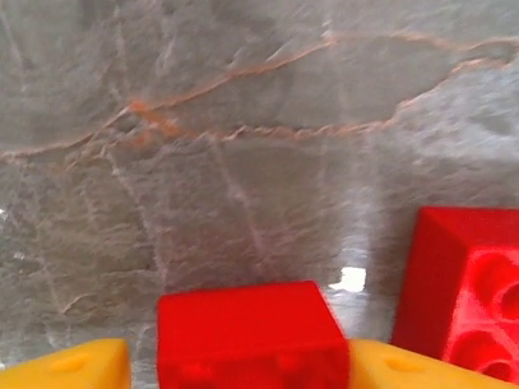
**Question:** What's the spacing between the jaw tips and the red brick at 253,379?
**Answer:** 1.1 cm

